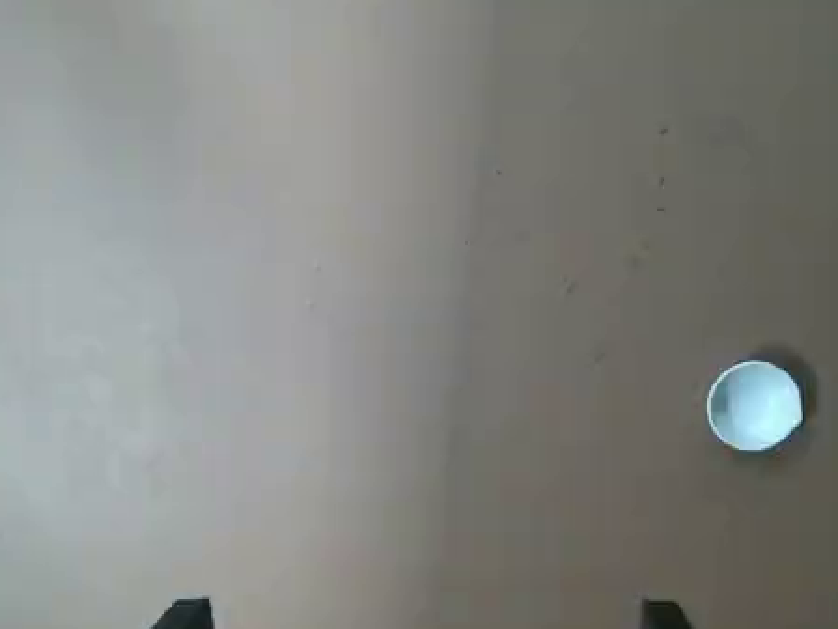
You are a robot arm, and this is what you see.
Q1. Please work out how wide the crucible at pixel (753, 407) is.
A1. 6.9 cm

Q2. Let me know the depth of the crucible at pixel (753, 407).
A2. 53.4 cm

